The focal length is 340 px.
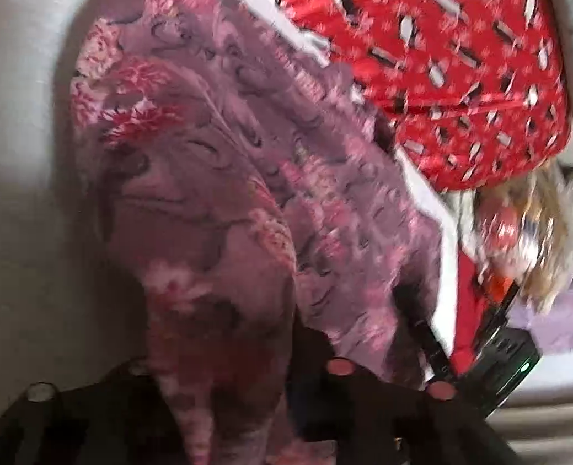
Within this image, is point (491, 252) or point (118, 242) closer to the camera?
point (118, 242)

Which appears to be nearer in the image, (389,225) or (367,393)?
(367,393)

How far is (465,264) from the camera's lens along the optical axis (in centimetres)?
74.6

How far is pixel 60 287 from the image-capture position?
0.10 meters

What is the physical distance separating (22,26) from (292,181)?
147 mm

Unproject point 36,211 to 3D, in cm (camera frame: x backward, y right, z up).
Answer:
(-9.2, -8.5, 0.6)

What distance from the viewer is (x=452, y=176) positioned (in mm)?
587

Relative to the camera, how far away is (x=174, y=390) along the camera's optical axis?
7.3cm

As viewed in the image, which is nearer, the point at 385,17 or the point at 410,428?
the point at 410,428

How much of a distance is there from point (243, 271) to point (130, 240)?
31 mm

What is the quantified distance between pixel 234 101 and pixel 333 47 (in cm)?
27.2

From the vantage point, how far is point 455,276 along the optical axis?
0.60 metres

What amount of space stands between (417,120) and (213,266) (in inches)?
18.21

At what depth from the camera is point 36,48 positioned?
0.307ft

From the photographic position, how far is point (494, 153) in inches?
19.81

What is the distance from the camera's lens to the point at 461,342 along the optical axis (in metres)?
0.69

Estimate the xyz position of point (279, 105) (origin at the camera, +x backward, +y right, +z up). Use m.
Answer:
(-0.170, -0.003, 0.067)
